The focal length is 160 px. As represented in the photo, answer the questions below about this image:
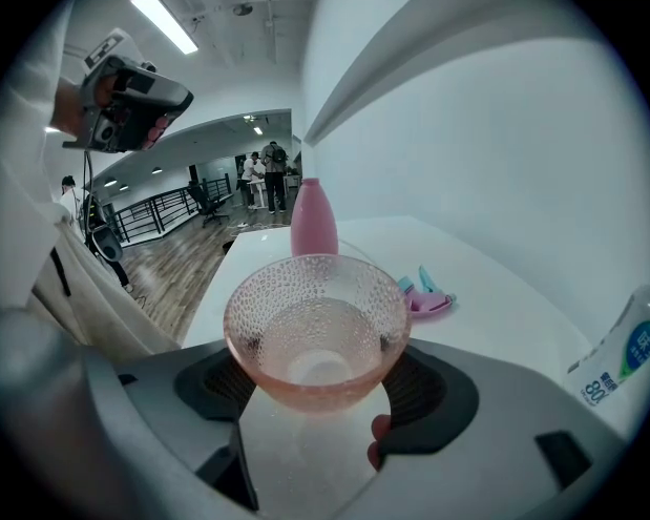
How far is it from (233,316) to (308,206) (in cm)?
19.2

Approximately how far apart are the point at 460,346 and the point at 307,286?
0.622 ft

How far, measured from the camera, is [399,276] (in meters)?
0.25

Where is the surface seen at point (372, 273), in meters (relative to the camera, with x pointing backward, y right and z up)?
(-0.089, 0.027, -0.008)

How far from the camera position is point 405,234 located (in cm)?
40.5

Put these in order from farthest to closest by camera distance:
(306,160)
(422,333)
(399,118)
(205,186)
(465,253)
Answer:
(205,186)
(306,160)
(399,118)
(465,253)
(422,333)

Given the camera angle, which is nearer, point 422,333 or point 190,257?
point 422,333

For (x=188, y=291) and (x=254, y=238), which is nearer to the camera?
(x=254, y=238)

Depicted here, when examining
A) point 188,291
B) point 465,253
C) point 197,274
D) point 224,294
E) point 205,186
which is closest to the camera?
point 224,294

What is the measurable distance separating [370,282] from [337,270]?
0.068ft

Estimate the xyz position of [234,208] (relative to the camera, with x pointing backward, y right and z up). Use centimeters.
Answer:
(-427.4, -270.9, 155.0)

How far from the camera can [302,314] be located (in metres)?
0.10

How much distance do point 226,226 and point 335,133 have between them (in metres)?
2.80

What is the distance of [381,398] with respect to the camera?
0.11m

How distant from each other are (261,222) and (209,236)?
1.06 meters

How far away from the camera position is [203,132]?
3.56m

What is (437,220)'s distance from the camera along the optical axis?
0.47 m

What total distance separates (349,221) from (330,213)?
283mm

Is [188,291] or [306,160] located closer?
[188,291]

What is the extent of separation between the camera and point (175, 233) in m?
2.95

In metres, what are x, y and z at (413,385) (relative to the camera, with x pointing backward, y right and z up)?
(-0.054, 0.039, -0.054)

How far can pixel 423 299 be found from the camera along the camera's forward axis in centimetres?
18.8

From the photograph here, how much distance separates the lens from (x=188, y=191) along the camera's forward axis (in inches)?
108.77
